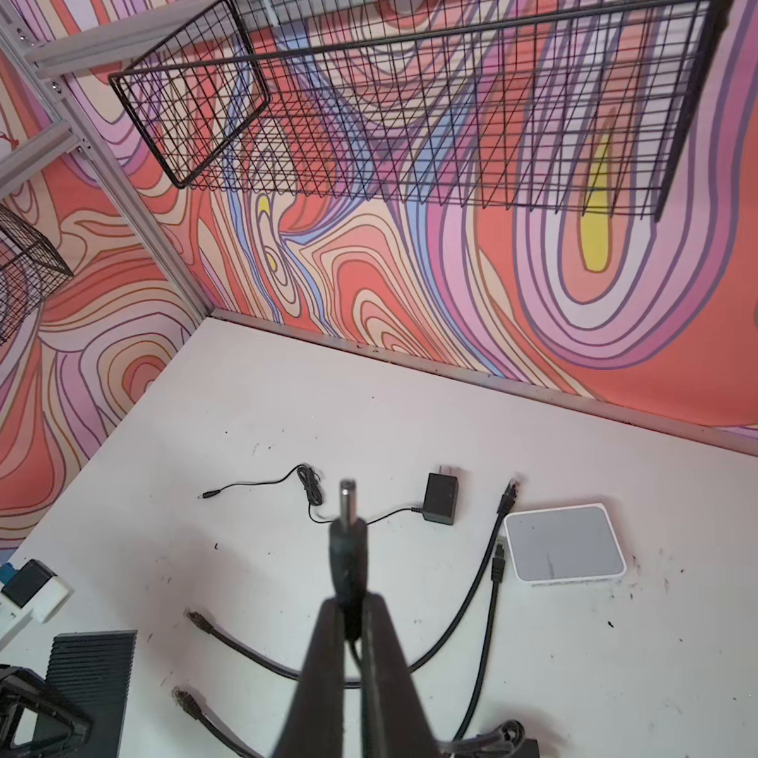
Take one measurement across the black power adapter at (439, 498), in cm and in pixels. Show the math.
True span ≈ 5.4 cm
Edges: (436, 521), (444, 474)
Span in pixels = √((444 - 436)² + (521 - 474)²) = 48 px
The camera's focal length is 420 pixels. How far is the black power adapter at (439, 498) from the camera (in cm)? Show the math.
Distance = focal length · true span / span in pixels = 420 · 5.4 / 48 = 47.2 cm
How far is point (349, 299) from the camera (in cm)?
68.9
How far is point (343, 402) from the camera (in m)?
0.667
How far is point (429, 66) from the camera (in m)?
0.391
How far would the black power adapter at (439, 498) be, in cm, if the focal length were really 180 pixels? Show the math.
Distance = focal length · true span / span in pixels = 180 · 5.4 / 48 = 20.3 cm
